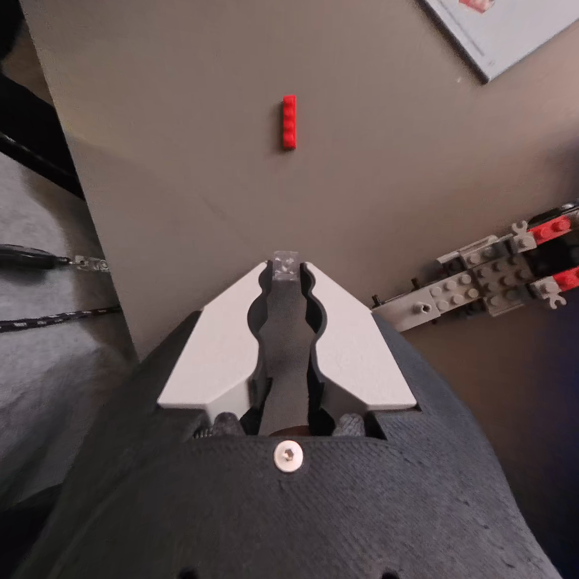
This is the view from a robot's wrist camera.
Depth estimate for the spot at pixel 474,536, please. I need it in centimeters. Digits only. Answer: 4.1
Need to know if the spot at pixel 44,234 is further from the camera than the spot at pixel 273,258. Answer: Yes.
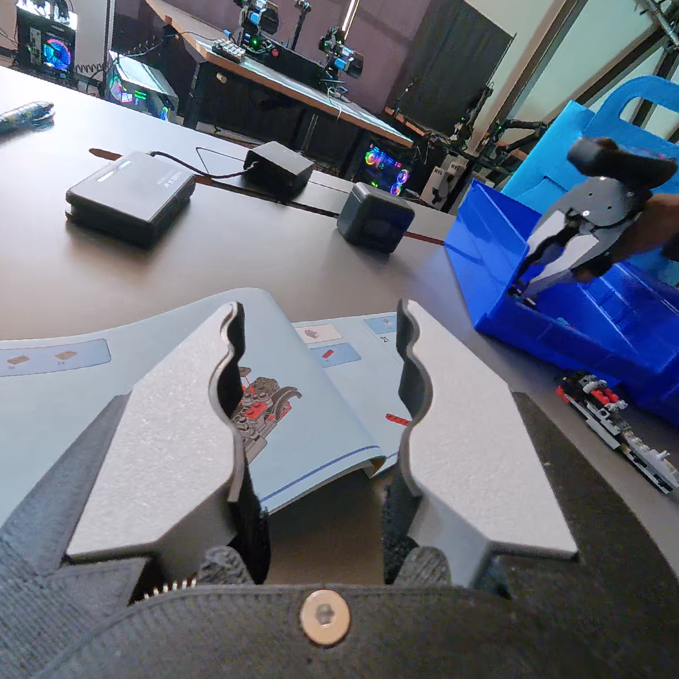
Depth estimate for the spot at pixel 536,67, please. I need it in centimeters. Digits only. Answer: 459.7
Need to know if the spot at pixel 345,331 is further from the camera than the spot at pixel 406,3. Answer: No.
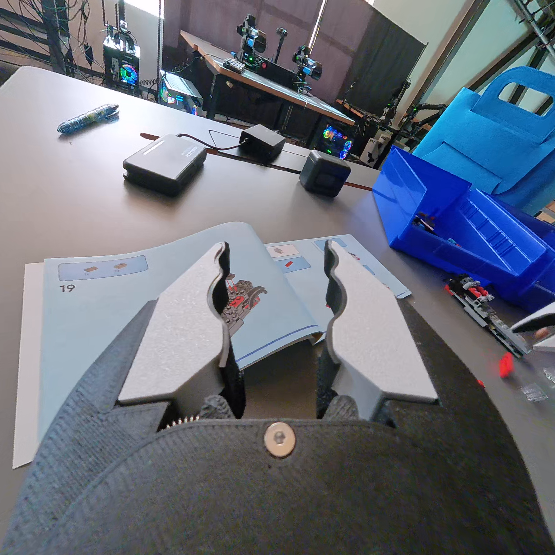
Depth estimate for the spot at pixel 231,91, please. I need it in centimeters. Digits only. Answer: 297.0
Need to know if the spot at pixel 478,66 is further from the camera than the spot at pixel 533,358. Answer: Yes.
